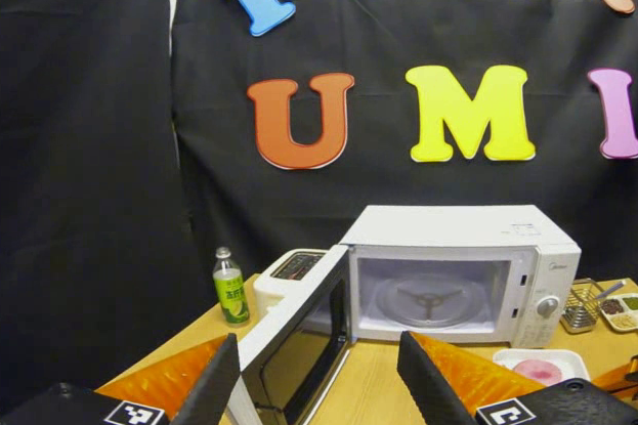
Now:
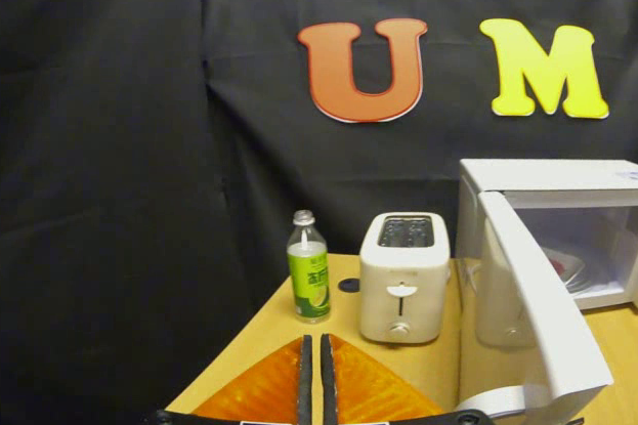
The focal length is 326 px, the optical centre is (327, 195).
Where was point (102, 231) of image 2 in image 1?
[95, 251]
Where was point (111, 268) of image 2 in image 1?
[101, 279]
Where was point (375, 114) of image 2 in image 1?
[307, 162]
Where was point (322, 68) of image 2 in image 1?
[265, 121]
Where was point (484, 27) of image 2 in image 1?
[410, 75]
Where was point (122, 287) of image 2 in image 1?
[110, 293]
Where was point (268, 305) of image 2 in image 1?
[208, 313]
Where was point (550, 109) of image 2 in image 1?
[469, 153]
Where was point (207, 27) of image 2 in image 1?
[176, 81]
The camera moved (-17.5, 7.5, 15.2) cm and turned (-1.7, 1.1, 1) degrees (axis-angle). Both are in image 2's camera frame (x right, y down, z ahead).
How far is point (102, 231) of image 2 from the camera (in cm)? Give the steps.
Same point in image 1: (95, 251)
Lens distortion: too large to triangulate
Depth by eye ≈ 52.1 cm
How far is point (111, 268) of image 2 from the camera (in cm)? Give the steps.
Same point in image 1: (101, 279)
Lens distortion: too large to triangulate
Depth by eye ≈ 53.2 cm
